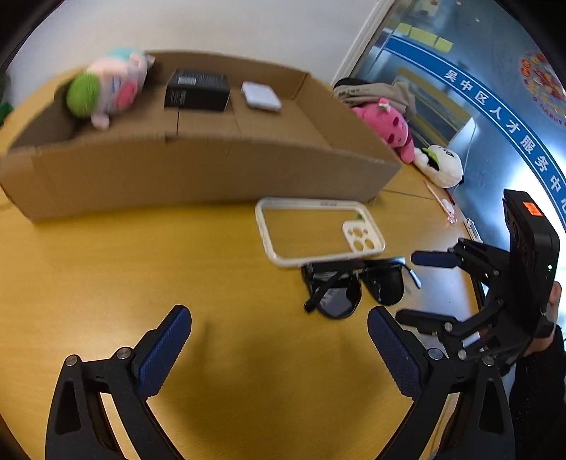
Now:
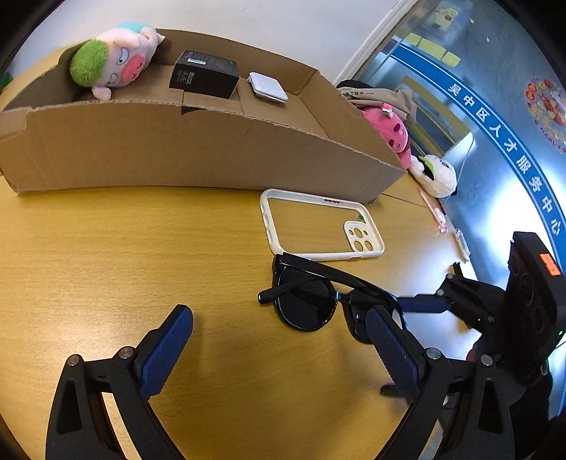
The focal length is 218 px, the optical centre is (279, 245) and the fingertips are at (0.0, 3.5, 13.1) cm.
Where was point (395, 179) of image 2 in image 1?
[392, 175]
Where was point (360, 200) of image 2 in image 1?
[359, 199]
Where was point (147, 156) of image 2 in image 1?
[145, 182]
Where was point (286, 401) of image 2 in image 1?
[297, 396]
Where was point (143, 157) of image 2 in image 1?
[142, 183]
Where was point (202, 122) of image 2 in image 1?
[187, 150]
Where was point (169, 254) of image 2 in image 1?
[172, 267]
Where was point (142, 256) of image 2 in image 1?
[148, 270]
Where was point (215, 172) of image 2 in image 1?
[210, 189]
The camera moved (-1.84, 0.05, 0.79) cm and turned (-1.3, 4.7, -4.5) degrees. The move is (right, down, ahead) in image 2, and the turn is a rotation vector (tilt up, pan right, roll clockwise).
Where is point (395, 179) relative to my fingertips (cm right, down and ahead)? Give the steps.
In image 1: (392, 175)
Lens distortion: significant, but it mostly cancels in the depth
With the camera's turn undone = (392, 175) rotated by (1.3, -4.7, 4.5) degrees = (376, 180)
Disparity in x = 376 − 395 = -19 px
Pixels from centre = 376 − 279 = 97 px
Depth = (focal length × move right − pixels from centre × move ahead) / disparity = (218 × (-1.84) − 97 × 0.79) / (-19) = (-401.12 − 76.63) / (-19) = -477.75 / (-19) = 25.1 cm
Right of the camera ≈ 15.3 cm
Down from the camera ≈ -8.7 cm
From the fingertips = (right, down, depth) − fingertips = (15.3, -8.7, 25.1) − (0.0, 3.5, 13.1) = (15.3, -12.2, 12.0) cm
Would closing now pinch that exact spot? no
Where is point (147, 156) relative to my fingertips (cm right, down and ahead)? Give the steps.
In image 1: (145, 182)
Lens distortion: significant, but it mostly cancels in the depth
With the camera's turn undone = (145, 182) rotated by (1.3, -4.7, 4.5) degrees = (124, 161)
Disparity in x = 124 − 147 = -23 px
Pixels from centre = 124 − 279 = -155 px
Depth = (focal length × move right − pixels from centre × move ahead) / disparity = (218 × (-1.84) − (-155) × 0.79) / (-23) = (-401.12 − (-122.45)) / (-23) = -278.67 / (-23) = 12.1 cm
Right of the camera ≈ -9.1 cm
Down from the camera ≈ -6.1 cm
From the fingertips = (right, down, depth) − fingertips = (-9.1, -6.1, 12.1) − (0.0, 3.5, 13.1) = (-9.1, -9.6, -1.0) cm
Would closing now pinch that exact spot? no
